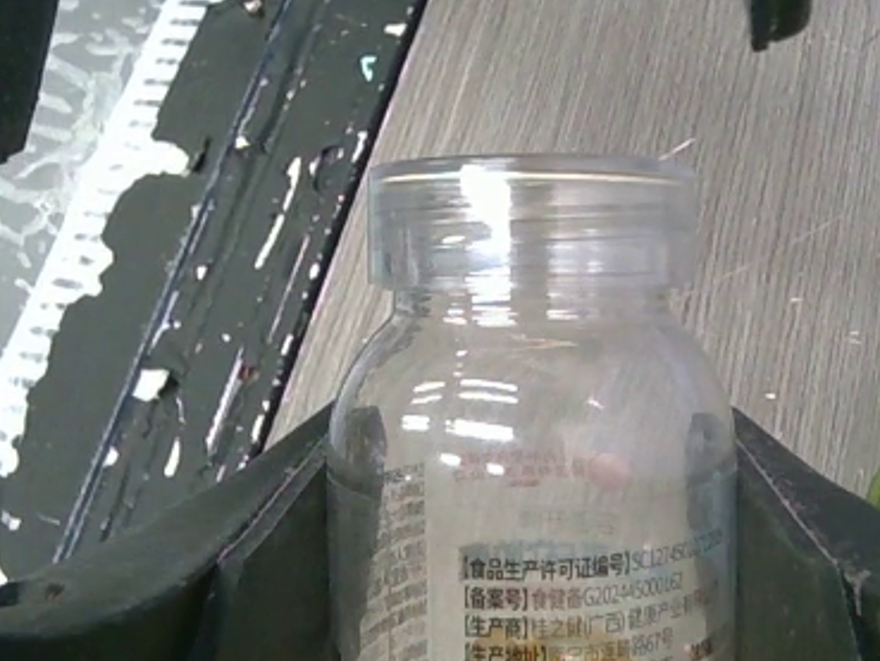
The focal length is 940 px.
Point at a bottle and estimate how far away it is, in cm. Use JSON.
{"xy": [530, 445], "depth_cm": 9.6}
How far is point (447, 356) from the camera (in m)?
0.101
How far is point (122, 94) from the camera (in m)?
0.419
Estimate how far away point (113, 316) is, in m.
0.375
